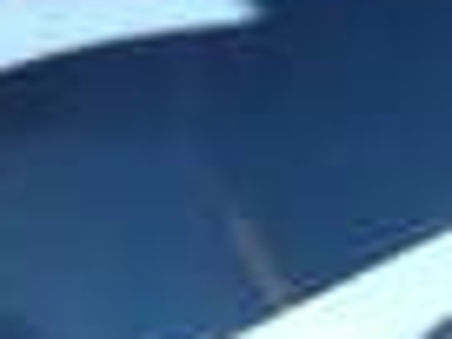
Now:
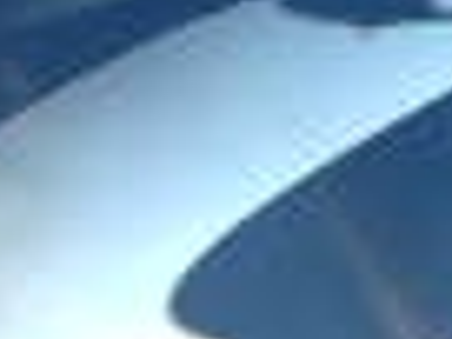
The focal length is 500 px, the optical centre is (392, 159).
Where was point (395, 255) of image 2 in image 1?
out of view
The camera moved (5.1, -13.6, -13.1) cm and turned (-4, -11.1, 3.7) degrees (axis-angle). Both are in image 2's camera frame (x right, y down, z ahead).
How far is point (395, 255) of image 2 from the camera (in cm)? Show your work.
Same point in image 1: out of view, so can't triangulate
Depth by eye ≈ 26.4 cm
